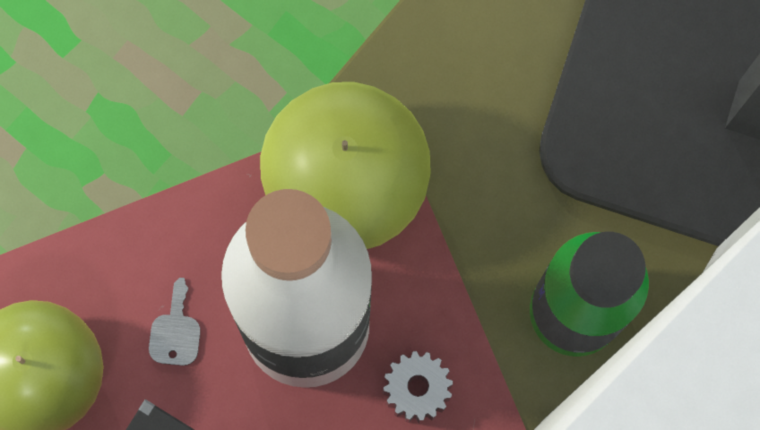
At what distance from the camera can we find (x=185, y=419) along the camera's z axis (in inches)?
33.84

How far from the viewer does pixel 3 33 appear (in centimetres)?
155.0

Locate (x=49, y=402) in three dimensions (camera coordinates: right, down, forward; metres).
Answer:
(-0.146, 0.083, 0.809)

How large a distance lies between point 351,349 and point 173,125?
0.764 m

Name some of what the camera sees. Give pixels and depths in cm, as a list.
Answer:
- bottle (589,293): 75.4 cm

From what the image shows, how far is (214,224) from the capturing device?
2.882 ft

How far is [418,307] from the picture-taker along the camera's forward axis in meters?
0.872

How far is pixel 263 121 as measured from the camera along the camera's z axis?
1.537 metres

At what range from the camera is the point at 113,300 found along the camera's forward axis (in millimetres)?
870

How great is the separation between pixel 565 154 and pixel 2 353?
0.279 meters

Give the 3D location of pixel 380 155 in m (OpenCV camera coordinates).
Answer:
(0.000, -0.026, 0.814)

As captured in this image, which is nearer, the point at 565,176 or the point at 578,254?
the point at 578,254

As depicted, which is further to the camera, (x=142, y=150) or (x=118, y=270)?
(x=142, y=150)

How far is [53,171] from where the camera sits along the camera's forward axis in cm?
152.7

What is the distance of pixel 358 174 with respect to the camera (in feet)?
2.662

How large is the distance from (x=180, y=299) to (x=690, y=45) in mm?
275

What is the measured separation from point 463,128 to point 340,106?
0.092m

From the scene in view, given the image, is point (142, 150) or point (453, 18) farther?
point (142, 150)
